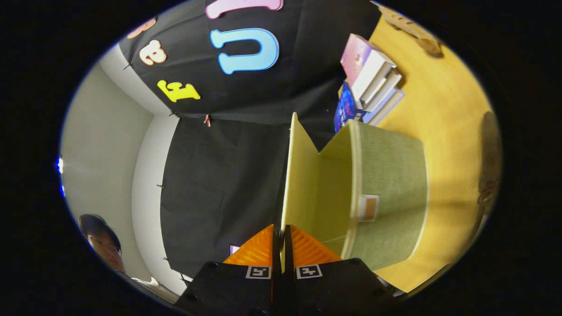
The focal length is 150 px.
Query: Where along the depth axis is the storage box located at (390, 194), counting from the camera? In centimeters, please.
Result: 16.1 centimeters.
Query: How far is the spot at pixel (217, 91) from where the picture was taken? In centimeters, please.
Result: 88.9 centimeters.
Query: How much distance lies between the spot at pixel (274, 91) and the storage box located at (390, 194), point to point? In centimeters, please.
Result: 91.4 centimeters.
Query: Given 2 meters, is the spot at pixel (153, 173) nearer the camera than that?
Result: Yes.
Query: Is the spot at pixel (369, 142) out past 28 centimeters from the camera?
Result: No.
